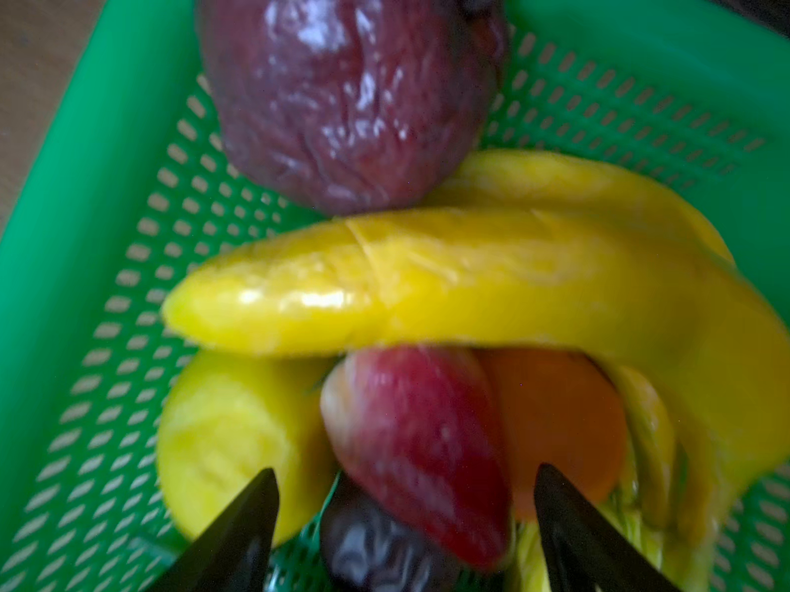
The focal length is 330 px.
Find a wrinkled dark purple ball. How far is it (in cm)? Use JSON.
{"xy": [357, 88], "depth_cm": 7.1}
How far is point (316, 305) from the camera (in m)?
0.078
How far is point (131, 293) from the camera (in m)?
0.099
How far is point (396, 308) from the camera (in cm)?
7.8
